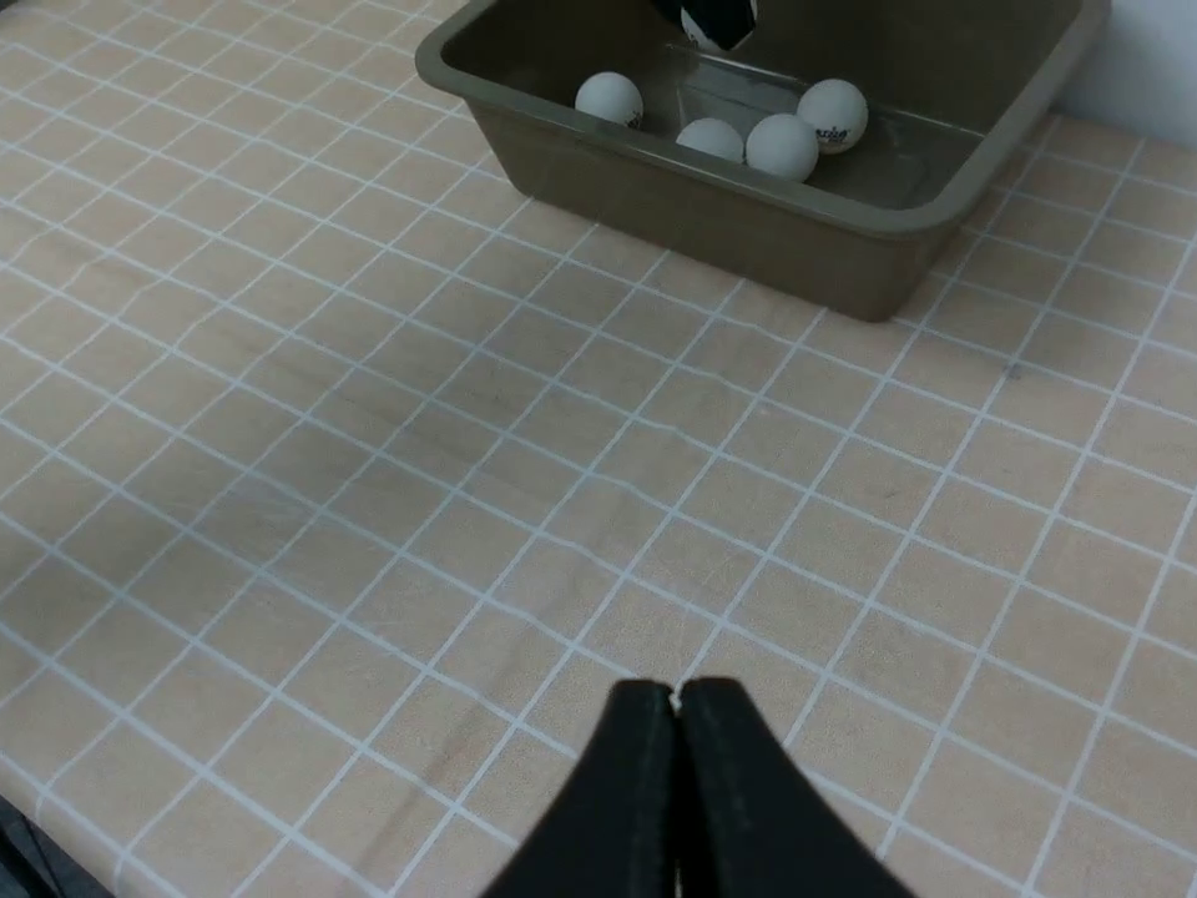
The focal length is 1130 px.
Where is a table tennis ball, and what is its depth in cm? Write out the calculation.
Location: (783, 145)
Endpoints: (749, 134), (818, 155)
Size in the image = √((818 − 749)² + (155 − 134)²) = 72 px
Actual size ≈ 3.9 cm
Depth = focal length × actual size ÷ size in the image = 1130 × 3.9 ÷ 72 = 61.2 cm
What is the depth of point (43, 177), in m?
0.71
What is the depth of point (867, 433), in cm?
52.5
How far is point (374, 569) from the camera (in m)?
0.50
